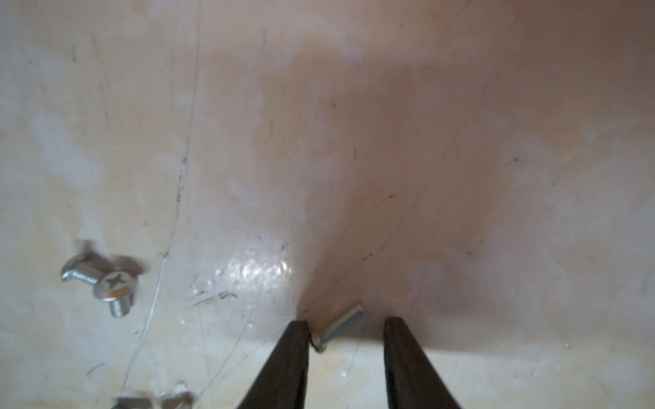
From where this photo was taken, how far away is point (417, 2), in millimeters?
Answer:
Approximately 69 millimeters
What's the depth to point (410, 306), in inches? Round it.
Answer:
Approximately 4 inches
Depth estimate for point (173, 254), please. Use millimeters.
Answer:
Approximately 98 millimeters
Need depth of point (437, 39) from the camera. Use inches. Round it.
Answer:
Approximately 3 inches
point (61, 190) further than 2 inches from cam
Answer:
Yes
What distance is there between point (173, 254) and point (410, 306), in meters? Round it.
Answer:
Approximately 0.09 meters
